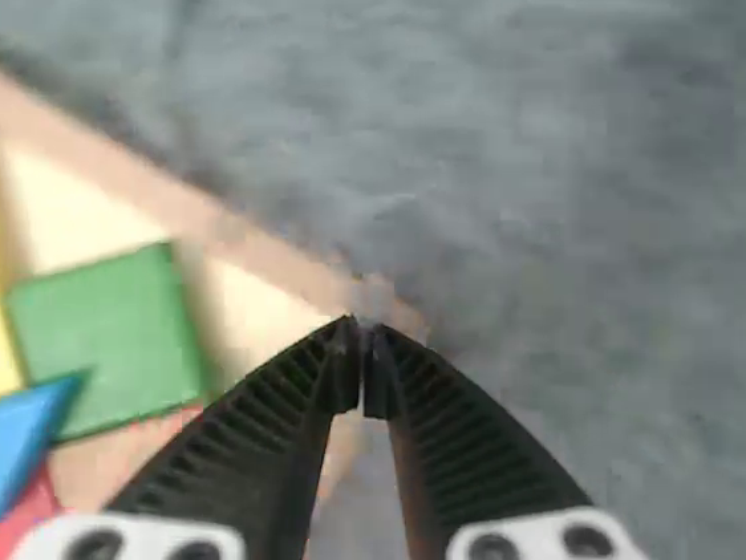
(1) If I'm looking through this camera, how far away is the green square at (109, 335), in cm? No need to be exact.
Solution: The depth of the green square at (109, 335) is 13 centimeters.
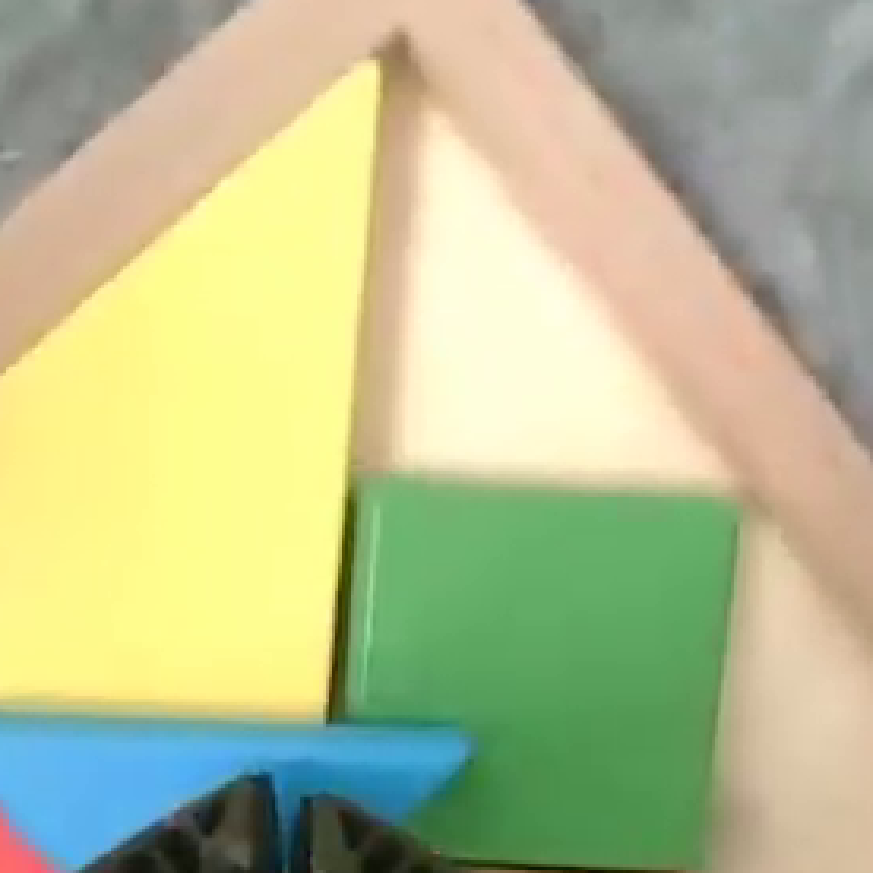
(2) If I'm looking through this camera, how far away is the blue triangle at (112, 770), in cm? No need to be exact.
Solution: The depth of the blue triangle at (112, 770) is 14 centimeters.
